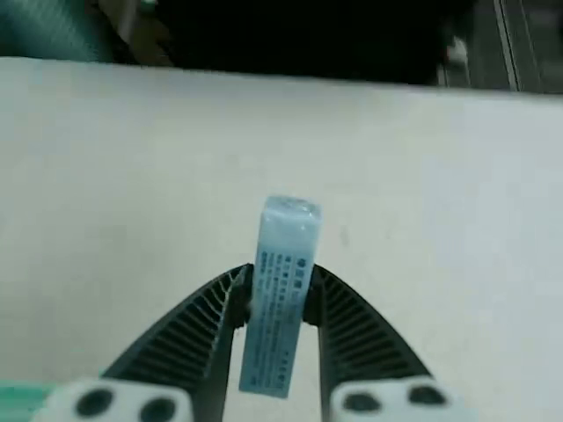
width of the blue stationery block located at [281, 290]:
1.7 cm
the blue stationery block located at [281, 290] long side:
7.0 cm
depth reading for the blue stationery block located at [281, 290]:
12.4 cm
